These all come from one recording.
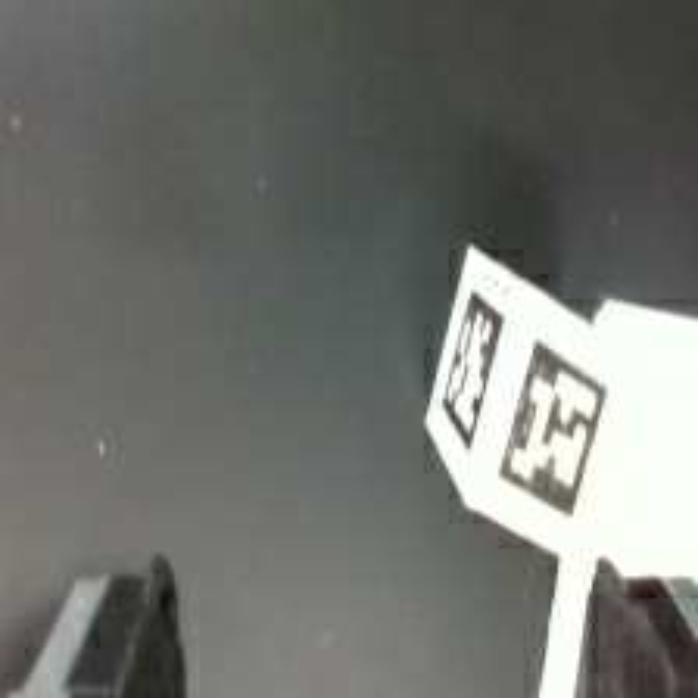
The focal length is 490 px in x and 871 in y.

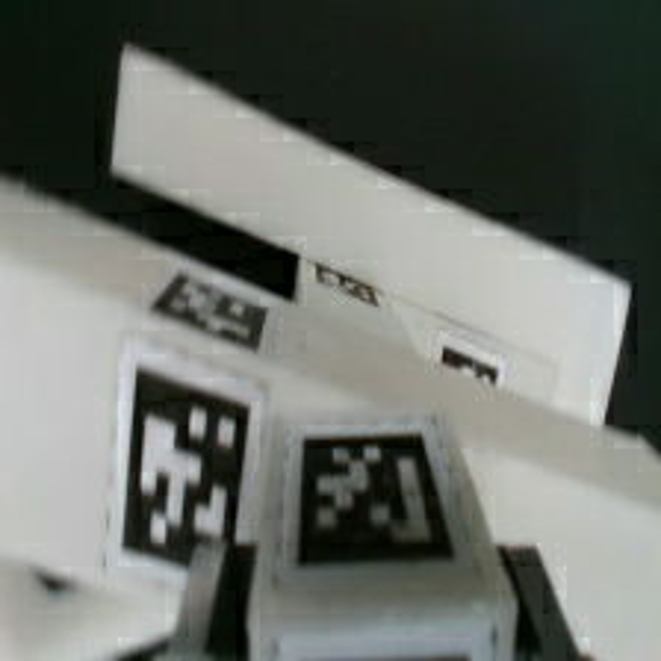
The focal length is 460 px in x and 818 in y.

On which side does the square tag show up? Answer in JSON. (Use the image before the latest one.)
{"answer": "right"}

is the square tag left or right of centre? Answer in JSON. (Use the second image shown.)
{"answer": "left"}

